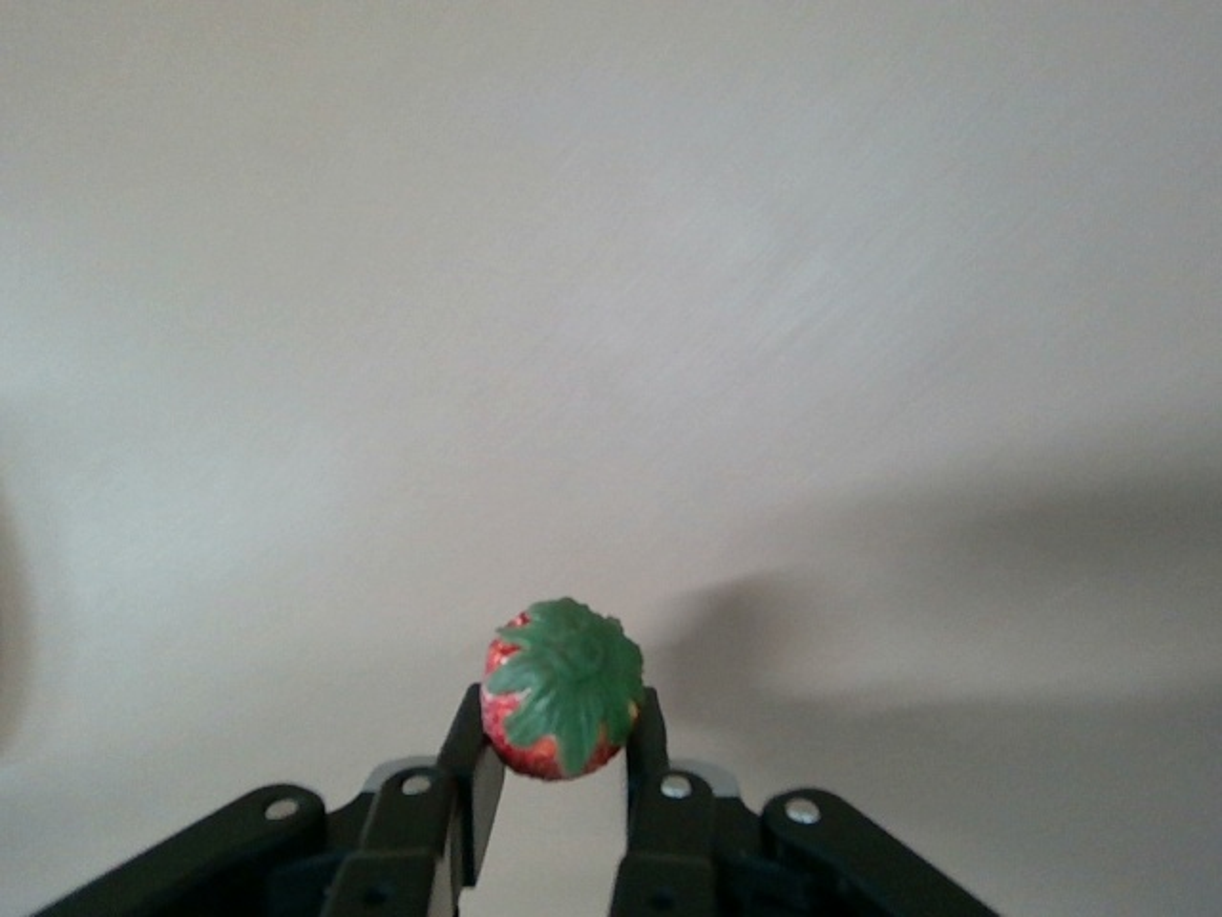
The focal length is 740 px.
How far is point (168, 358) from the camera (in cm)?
26.5
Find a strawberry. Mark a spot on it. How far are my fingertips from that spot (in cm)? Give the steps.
Where the fingertips would meet: pixel (567, 730), depth ≈ 16.4 cm
Strawberry: pixel (562, 692), depth ≈ 13.6 cm
Ahead = object depth - fingertip depth = 13.6 - 16.4 = -2.8 cm
Right of the fingertips ≈ 0.1 cm
Down from the fingertips ≈ -1.7 cm
Total distance = √(ahead² + right² + down²) = √((-2.8)² + 0.1² + (-1.7)²) = 3.3 cm
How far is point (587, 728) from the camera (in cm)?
13.5
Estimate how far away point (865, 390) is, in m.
0.168
